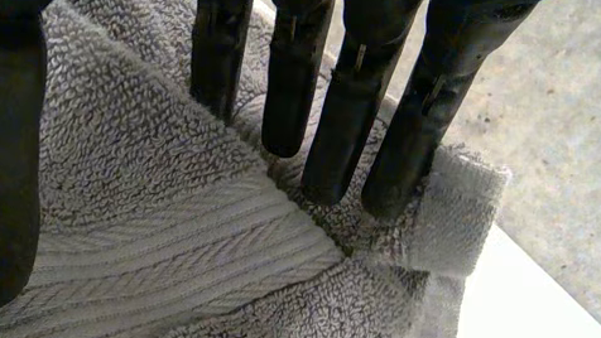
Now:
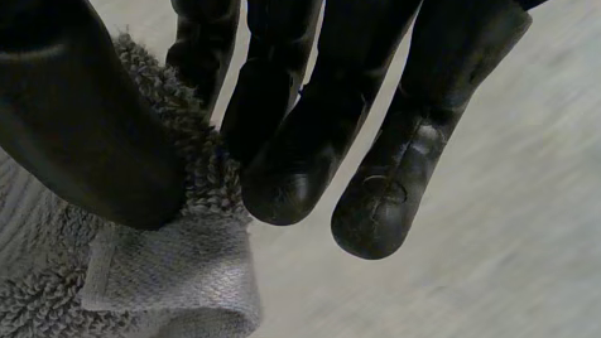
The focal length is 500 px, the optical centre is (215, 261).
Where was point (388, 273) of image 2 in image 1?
out of view
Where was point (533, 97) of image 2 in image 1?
out of view
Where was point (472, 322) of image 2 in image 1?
out of view
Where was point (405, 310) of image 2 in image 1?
out of view
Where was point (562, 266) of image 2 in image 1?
out of view
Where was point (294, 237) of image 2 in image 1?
out of view
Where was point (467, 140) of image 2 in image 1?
out of view
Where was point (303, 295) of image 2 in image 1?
out of view
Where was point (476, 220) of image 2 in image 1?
out of view
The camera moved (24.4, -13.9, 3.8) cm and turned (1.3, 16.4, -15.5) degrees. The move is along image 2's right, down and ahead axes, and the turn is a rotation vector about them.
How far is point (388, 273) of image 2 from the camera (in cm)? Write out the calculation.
Same point in image 1: out of view, so can't triangulate
Estimated depth ≈ 54.1 cm
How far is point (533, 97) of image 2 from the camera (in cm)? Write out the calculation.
Same point in image 1: out of view, so can't triangulate
Estimated depth ≈ 48.8 cm
